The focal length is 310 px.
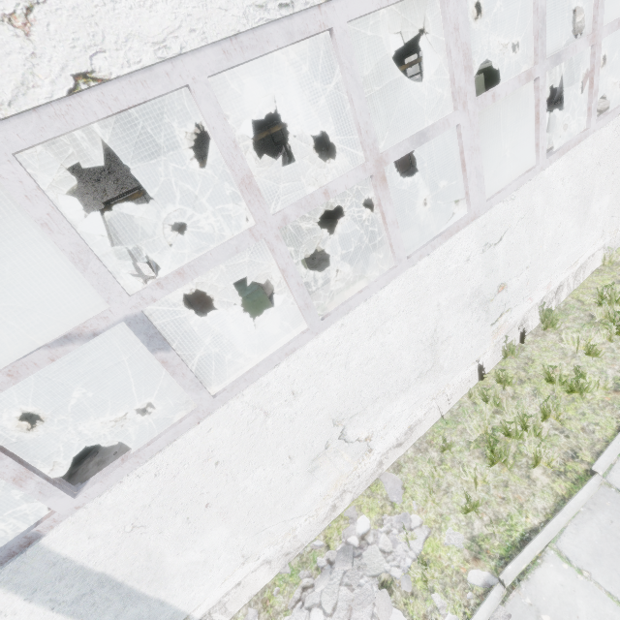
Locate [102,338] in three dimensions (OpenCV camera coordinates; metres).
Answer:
(-7.78, 1.07, 11.60)

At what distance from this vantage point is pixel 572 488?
362 cm

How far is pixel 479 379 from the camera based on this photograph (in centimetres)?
518

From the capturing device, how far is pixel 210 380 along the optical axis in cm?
810

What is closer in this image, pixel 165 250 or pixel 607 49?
pixel 165 250

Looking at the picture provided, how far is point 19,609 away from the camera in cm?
258

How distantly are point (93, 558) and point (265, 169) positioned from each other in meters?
20.9

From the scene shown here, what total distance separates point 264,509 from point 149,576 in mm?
1248

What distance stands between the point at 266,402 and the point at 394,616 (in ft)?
8.86

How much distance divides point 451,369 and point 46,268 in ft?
65.6

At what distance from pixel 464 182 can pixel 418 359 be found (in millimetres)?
2316

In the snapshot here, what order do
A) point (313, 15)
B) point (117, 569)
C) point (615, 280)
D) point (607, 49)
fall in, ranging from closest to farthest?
1. point (313, 15)
2. point (117, 569)
3. point (615, 280)
4. point (607, 49)

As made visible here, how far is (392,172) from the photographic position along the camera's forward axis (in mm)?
11055

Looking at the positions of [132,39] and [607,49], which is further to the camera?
[607,49]

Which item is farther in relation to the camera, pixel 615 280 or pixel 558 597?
pixel 615 280

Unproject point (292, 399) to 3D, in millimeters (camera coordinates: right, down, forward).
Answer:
(-193, 967, 3346)

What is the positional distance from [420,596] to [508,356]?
12.3 feet

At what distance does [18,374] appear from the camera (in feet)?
7.02

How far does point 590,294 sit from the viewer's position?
226 inches

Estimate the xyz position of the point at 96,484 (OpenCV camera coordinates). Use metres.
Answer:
(-1.81, 1.48, 2.62)

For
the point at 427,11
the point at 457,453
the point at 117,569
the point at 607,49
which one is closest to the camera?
the point at 117,569

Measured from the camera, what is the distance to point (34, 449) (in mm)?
6898

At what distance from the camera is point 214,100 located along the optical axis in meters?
2.23
